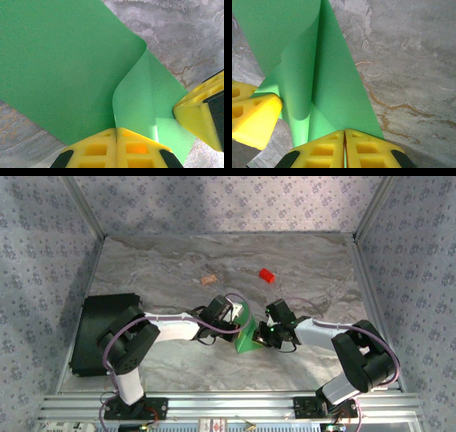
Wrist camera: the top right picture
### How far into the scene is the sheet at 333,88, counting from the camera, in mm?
about 84 millimetres

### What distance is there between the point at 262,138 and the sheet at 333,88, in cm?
about 6.7 centimetres

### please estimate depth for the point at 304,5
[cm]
about 7.7 centimetres

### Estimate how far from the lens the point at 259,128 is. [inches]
about 3.7 inches

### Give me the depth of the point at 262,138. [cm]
about 9.8 centimetres

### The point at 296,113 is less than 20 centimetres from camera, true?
yes

